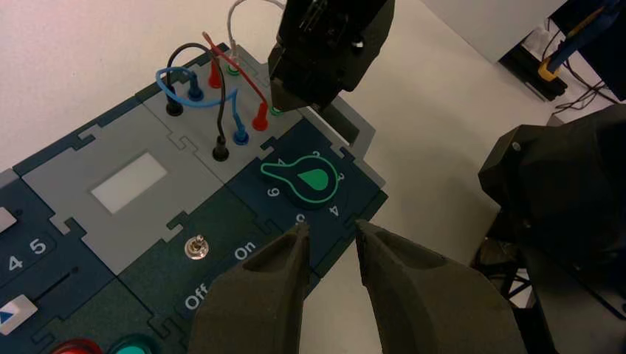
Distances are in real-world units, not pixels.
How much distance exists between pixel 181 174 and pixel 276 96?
3.91 inches

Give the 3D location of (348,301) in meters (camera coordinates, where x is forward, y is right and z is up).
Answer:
(0.334, 0.038, -0.129)

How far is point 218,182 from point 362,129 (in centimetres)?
15.0

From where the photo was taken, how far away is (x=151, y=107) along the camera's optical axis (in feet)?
0.890

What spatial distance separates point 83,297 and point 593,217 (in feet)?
1.296

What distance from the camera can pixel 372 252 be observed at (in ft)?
0.385

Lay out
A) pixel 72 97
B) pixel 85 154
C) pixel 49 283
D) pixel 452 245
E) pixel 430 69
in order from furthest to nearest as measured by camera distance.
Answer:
1. pixel 430 69
2. pixel 452 245
3. pixel 72 97
4. pixel 85 154
5. pixel 49 283

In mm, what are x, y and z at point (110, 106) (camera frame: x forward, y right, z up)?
(349, -222, 79)

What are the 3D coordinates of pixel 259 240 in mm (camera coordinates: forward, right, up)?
(255, -42, -50)

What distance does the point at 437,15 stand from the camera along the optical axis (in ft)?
1.832

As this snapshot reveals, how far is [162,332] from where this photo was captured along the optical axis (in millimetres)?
217

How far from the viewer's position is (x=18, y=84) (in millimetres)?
331

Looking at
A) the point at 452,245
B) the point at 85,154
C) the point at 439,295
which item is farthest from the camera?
the point at 452,245

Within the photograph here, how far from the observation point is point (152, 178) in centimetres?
25.2

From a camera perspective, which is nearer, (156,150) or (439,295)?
(439,295)

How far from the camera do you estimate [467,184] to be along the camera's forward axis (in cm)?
44.0

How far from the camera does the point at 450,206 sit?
0.419 m

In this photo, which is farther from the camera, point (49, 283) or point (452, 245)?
point (452, 245)

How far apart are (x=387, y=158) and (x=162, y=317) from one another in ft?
1.016

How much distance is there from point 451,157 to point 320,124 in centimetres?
23.7

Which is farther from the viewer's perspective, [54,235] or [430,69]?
[430,69]

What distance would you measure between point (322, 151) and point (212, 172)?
10.1 cm

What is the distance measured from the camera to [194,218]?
24.9 centimetres
